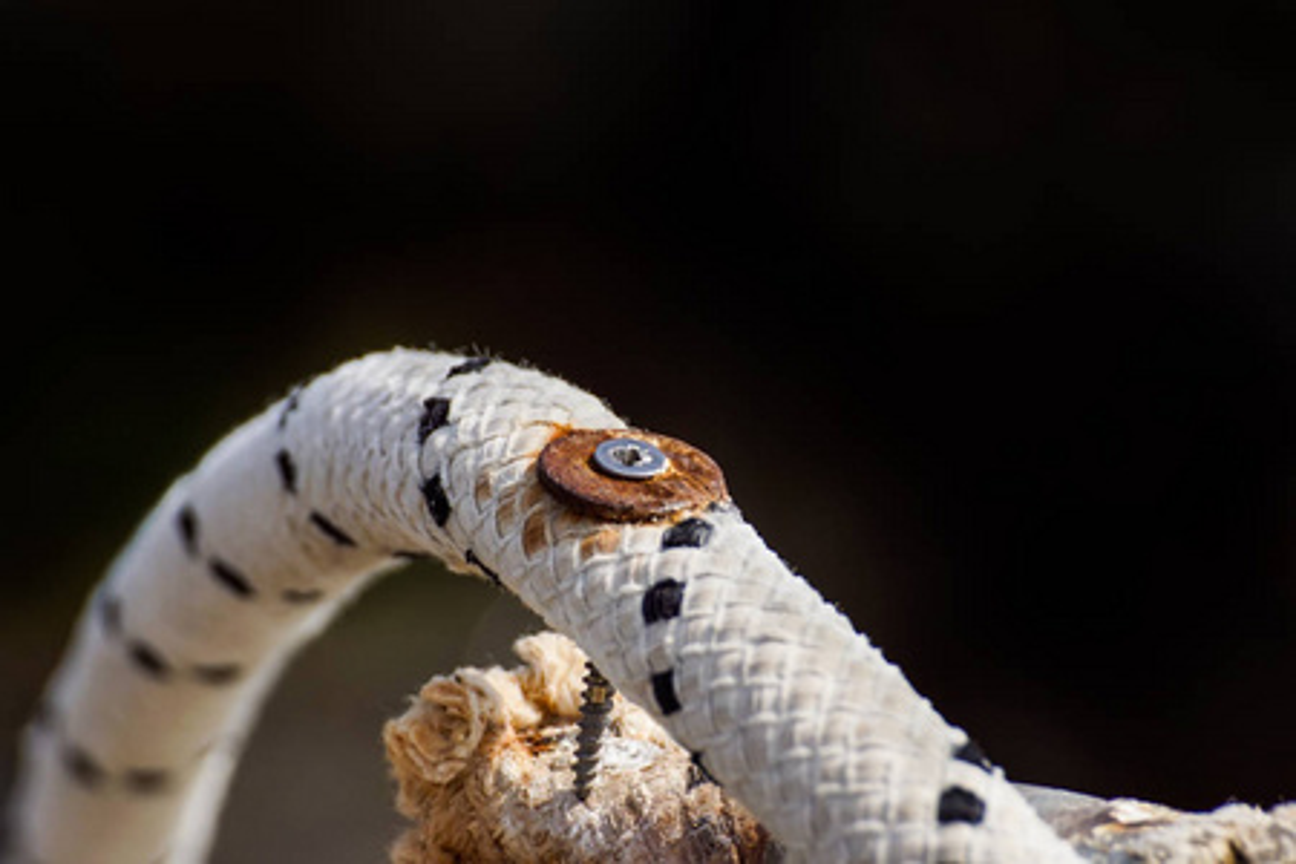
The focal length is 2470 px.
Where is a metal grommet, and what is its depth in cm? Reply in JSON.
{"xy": [629, 473], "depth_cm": 30.1}
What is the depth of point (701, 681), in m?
0.282
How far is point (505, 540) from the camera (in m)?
0.307
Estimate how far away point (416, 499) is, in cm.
32.8
